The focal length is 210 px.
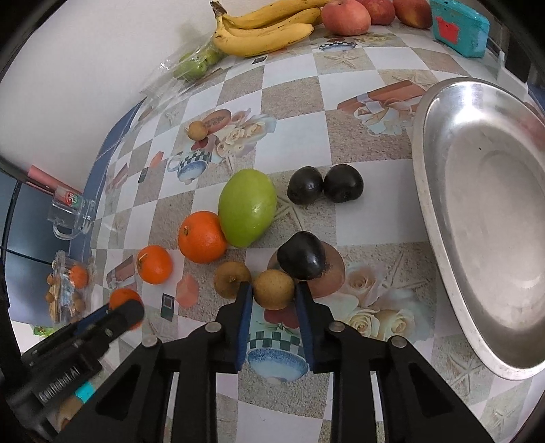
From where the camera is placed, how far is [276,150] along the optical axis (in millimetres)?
169

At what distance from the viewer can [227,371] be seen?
0.063 metres

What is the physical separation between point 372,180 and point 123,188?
35.7cm

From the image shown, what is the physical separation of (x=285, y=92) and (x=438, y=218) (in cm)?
18.9

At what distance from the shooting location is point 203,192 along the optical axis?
7.55 inches

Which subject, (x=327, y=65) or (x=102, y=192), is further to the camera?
(x=102, y=192)

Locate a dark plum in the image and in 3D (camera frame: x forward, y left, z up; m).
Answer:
(301, 255), at (0.117, -0.017, -0.012)

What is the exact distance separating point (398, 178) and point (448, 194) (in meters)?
0.039

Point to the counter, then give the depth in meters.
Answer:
[368,218], 0.125 meters

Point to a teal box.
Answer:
(457, 25)

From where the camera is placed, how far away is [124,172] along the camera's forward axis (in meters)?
0.297

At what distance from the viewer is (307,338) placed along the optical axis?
0.078m

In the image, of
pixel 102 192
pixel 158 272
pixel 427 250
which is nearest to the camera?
pixel 427 250

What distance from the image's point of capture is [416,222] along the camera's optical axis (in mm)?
111

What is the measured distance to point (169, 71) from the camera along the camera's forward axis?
0.832 ft

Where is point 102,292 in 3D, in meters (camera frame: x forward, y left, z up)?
(0.242, 0.269, -0.093)

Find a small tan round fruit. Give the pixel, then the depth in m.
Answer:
[273, 289], 0.119 m

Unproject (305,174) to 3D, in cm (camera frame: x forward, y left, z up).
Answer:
(12.8, -2.2, 3.8)

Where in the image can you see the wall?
[85, 51]

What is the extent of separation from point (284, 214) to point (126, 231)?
9.00 inches

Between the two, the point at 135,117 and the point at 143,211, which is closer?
the point at 143,211

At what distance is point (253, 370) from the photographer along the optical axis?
4.96 inches

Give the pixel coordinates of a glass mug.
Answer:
(69, 214)
